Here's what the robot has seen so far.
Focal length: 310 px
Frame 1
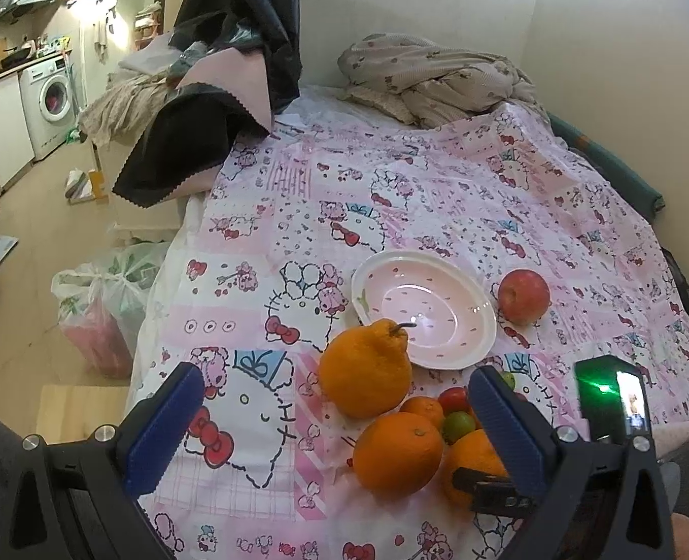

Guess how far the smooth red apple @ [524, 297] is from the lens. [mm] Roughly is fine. Roughly 395 millimeters.
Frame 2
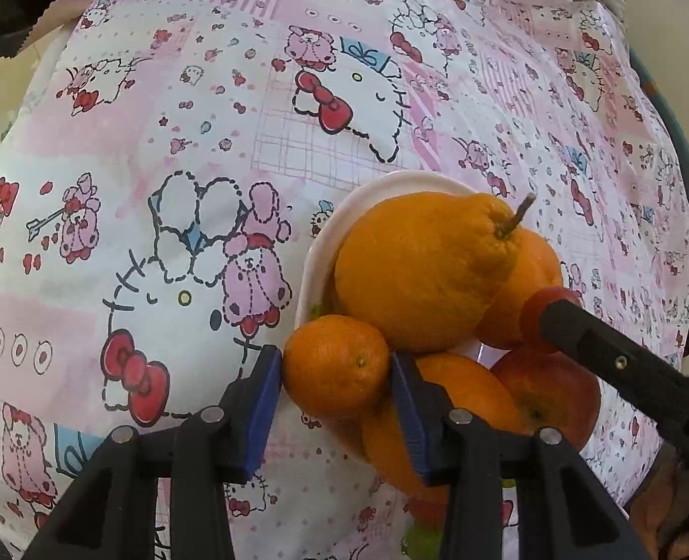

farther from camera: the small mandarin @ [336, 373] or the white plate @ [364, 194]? Farther: the white plate
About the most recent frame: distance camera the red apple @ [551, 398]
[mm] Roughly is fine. About 128 millimeters.
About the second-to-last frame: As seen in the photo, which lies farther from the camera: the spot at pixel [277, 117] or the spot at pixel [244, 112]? Looks like the spot at pixel [277, 117].
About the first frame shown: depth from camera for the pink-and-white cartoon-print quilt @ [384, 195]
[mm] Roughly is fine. The depth is 615 millimeters.
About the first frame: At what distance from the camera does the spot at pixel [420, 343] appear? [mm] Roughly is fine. Looks like 369 millimeters.
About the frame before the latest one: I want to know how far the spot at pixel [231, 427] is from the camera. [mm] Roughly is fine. 245 millimeters.
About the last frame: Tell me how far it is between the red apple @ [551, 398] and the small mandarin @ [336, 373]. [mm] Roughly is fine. Straight line: 116 millimeters.
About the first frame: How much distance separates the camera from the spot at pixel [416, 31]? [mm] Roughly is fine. 1266 millimeters or so.
